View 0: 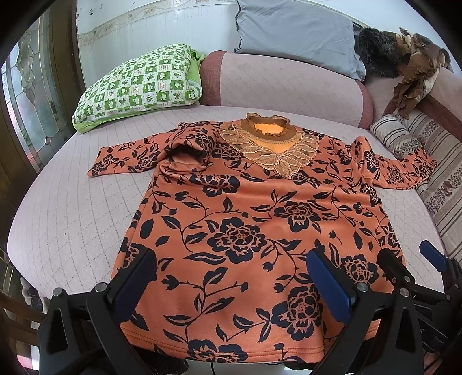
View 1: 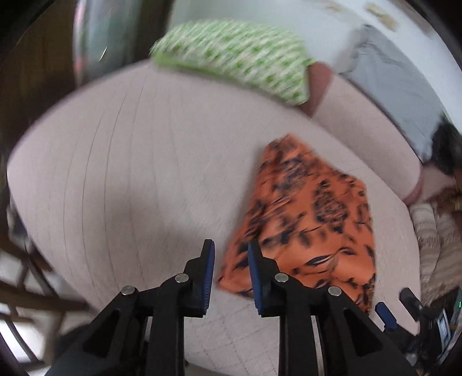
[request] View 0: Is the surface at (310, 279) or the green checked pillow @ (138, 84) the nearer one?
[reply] the surface at (310, 279)
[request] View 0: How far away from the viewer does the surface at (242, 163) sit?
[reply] 35.6cm
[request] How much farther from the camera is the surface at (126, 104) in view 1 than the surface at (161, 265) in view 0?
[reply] 11.3cm
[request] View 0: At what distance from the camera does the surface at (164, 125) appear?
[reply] 48.1cm
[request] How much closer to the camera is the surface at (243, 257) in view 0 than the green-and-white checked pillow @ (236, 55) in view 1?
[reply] 17.1cm
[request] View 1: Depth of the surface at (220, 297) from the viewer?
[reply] 18.7cm
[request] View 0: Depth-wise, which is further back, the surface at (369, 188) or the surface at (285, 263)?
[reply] the surface at (369, 188)
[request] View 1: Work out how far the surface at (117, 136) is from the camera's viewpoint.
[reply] 26.4cm
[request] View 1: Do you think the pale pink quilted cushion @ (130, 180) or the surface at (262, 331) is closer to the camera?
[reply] the surface at (262, 331)
